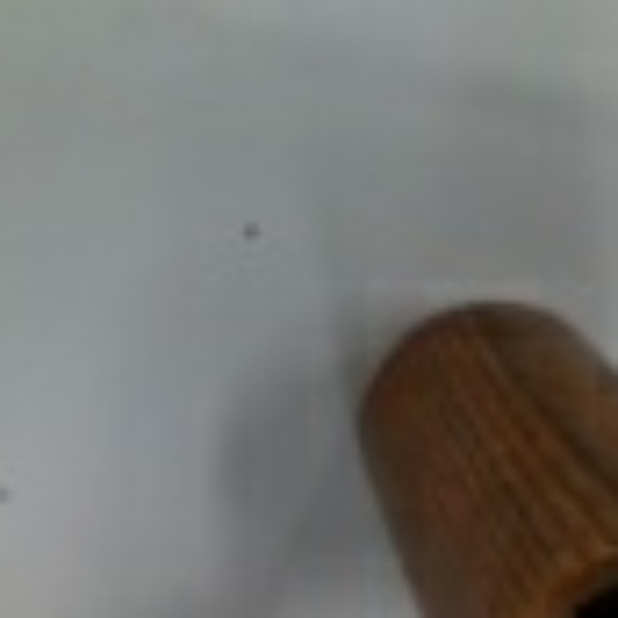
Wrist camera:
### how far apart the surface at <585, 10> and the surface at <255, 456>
roughly 7.0 inches

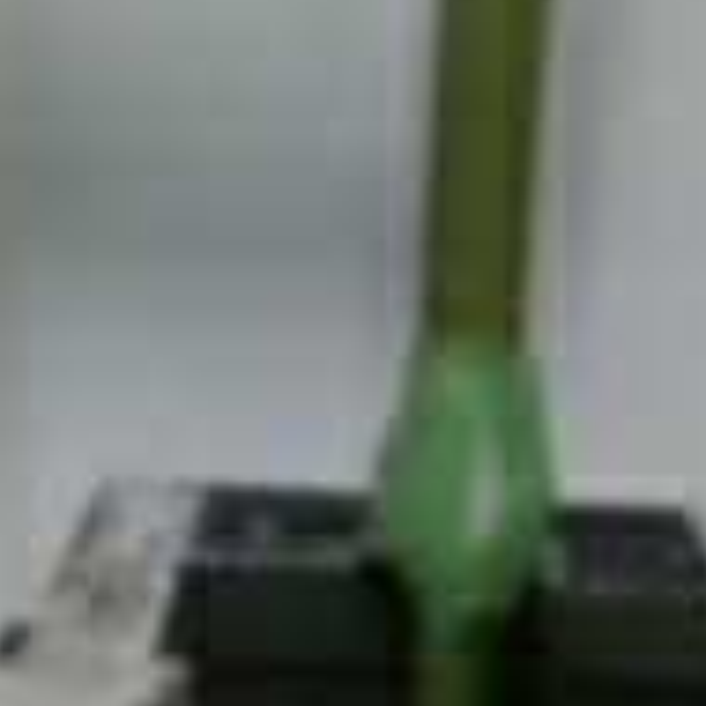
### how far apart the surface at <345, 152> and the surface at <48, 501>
roughly 3.0 inches

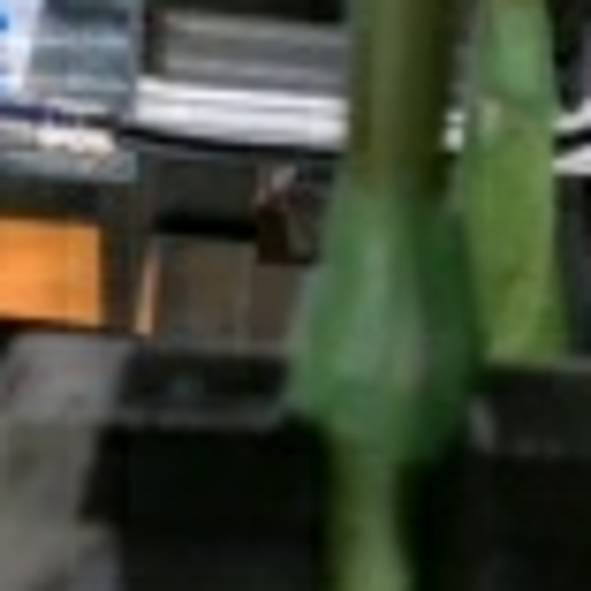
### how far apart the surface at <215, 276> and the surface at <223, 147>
roughly 67.5 inches

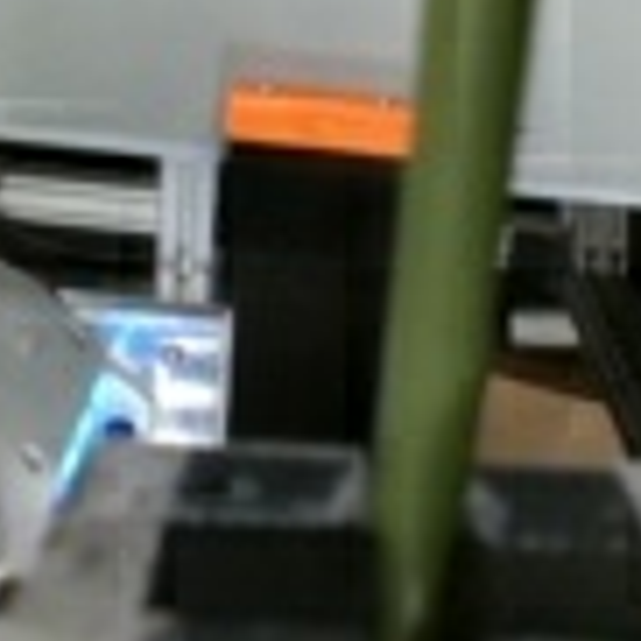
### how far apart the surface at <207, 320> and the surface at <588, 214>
roughly 29.1 inches

